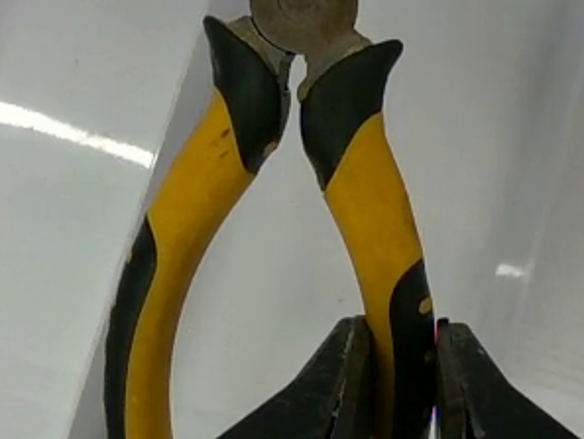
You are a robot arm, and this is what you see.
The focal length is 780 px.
Tell me how far into the scene the spot at (x=409, y=168) sits, measured from the camera. Measure in inches. Reply in plain English. Answer: It's about 9.2 inches away.
Tell me how far into the scene the spot at (x=50, y=341) sits, measured from the camera. Measure in inches. Reply in plain English. Answer: It's about 9.1 inches away.
Tell me how far into the scene the spot at (x=581, y=363) sits, measured from the camera. Measure in inches. Reply in plain English. Answer: It's about 9.0 inches away.
Tell me how far into the scene the spot at (x=295, y=4) sits, measured from the camera. Measure in inches. Reply in plain English. Answer: It's about 4.9 inches away.
Tell me how far into the scene the spot at (x=516, y=412) sits, measured from the camera. Measure in inches. Reply in plain English. Answer: It's about 3.6 inches away.
